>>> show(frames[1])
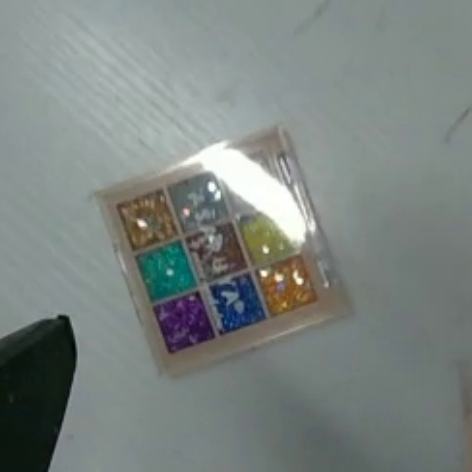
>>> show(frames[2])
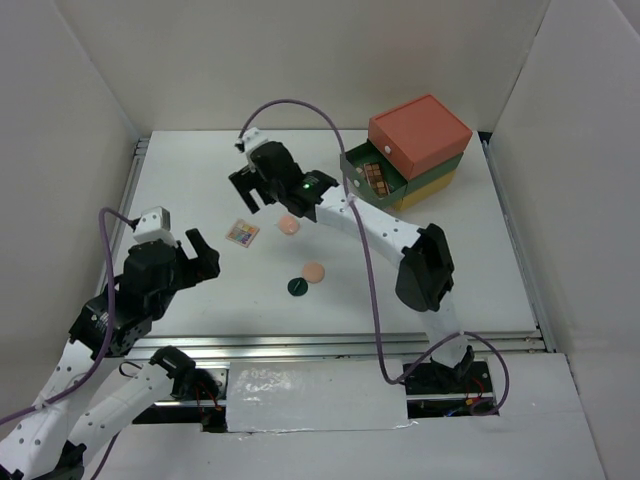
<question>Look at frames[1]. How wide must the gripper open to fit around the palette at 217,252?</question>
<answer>Something like 7.1 centimeters.</answer>
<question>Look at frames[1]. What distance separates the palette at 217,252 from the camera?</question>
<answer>Depth: 27.4 centimeters.</answer>
